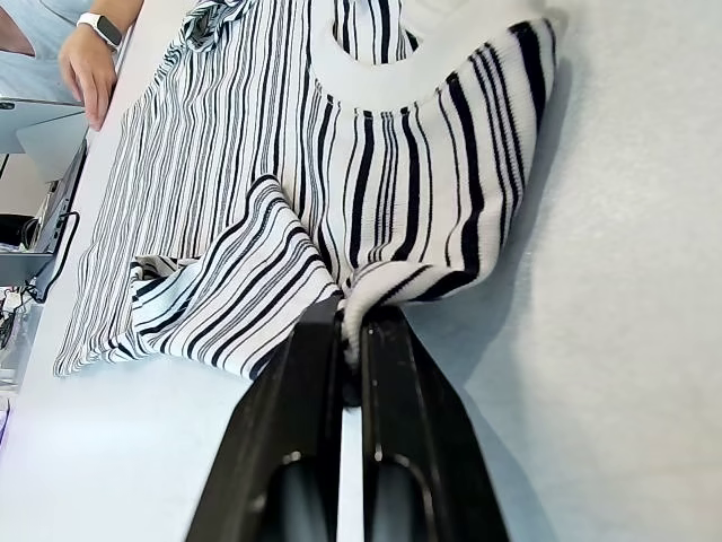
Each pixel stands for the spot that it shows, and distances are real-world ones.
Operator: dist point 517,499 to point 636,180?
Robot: ~8 cm
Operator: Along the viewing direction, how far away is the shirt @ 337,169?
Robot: ~13 cm
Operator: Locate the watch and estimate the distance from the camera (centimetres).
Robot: 107,31, 57 cm
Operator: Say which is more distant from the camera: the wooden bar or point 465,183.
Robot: I can't see the wooden bar here.
